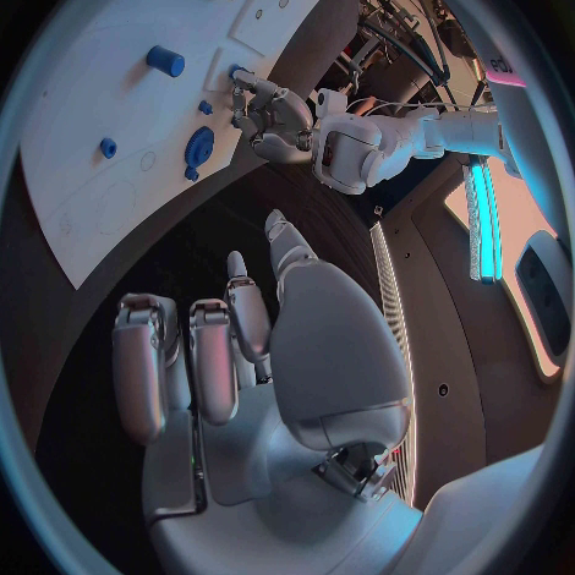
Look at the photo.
What is the distance between the camera and the spot at pixel x=286, y=181? Use a full sentence.
=> The spot at pixel x=286, y=181 is at a depth of 141 centimeters.
The spot at pixel x=370, y=224 is how far from the camera? Use a full sentence.
=> In camera coordinates, the spot at pixel x=370, y=224 has a depth of 282 centimeters.
How far is the spot at pixel x=395, y=239 beyond the spot at pixel x=324, y=200 as seen from the camera? Use a full sentence.
=> The front-to-back separation from the spot at pixel x=324, y=200 back to the spot at pixel x=395, y=239 is 30 centimeters.
please estimate depth for the spot at pixel x=384, y=222
Use a full sentence.
=> Seen from the camera, the spot at pixel x=384, y=222 lies at a depth of 264 centimeters.
How far is it from the spot at pixel x=384, y=222 over to the spot at pixel x=417, y=180? Use a full sentence.
=> The 3D distance between the spot at pixel x=384, y=222 and the spot at pixel x=417, y=180 comes to 90 centimeters.
How far away from the viewer does the spot at pixel x=417, y=180 sit? Use a full sentence.
=> Looking through the camera, the spot at pixel x=417, y=180 is about 215 centimeters away.
Estimate depth: the spot at pixel x=181, y=143. Use a full sentence.
=> Relative to the camera, the spot at pixel x=181, y=143 sits at a depth of 18 centimeters.
